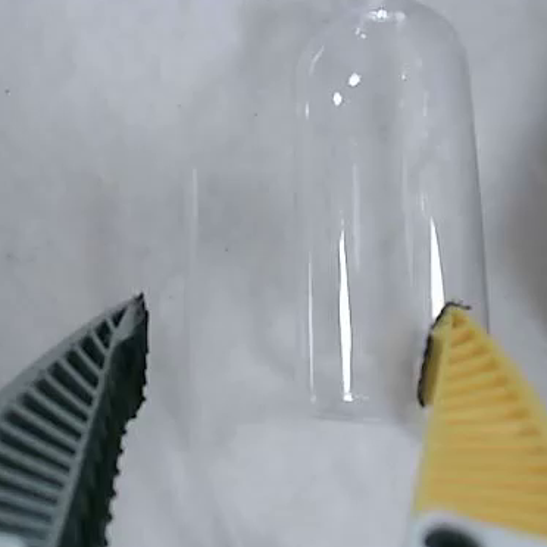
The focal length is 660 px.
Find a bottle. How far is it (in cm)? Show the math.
Pixel: (390, 219)
Edges: (296, 186), (477, 177)
Span in pixels = sqrt((477 - 296)**2 + (186 - 177)**2) = 181 px
Physical span ~ 4.8 cm
Distance = focal length * physical span / span in pixels = 660 * 4.8 / 181 = 17.5 cm
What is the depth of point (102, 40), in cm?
18.1
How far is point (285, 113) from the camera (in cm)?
17.9
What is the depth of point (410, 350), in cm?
16.8
